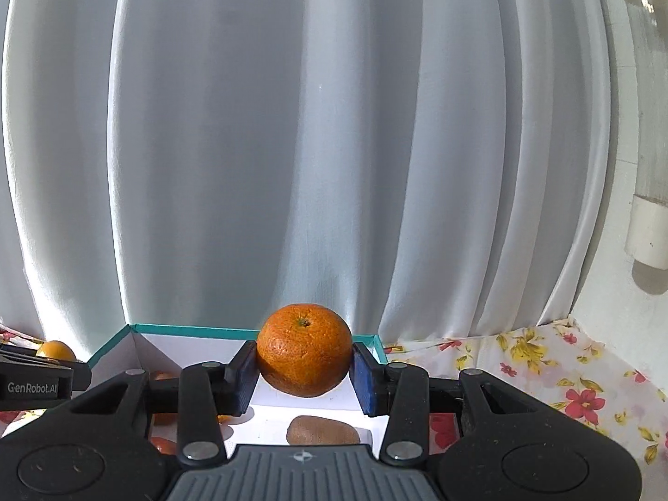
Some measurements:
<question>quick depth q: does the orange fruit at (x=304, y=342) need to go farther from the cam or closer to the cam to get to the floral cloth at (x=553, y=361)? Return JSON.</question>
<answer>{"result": "farther"}</answer>
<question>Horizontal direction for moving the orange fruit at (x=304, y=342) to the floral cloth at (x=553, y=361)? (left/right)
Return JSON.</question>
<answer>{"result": "right"}</answer>
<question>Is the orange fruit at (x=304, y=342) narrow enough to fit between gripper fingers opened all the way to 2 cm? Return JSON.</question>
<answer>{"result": false}</answer>
